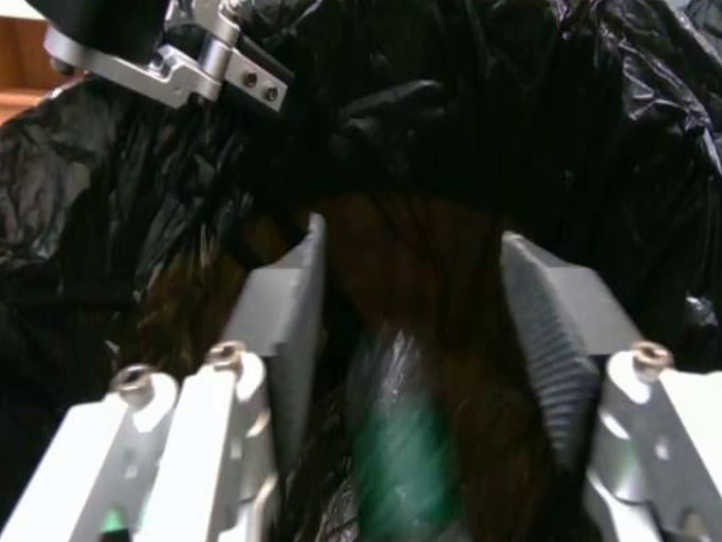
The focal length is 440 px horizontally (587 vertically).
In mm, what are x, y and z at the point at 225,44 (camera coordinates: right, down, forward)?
(-53, -66, 174)

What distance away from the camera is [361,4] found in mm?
185

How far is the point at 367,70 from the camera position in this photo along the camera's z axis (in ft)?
0.65

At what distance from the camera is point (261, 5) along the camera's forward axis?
0.610 ft

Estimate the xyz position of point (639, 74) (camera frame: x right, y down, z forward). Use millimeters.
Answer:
(105, -56, 159)

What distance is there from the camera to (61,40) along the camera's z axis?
0.485 ft

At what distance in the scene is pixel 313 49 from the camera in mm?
193

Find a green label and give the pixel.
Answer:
(403, 462)

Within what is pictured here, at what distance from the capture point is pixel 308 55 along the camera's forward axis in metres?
0.19

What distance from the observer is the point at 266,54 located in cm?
18.7

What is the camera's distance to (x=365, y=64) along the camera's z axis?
0.648 feet
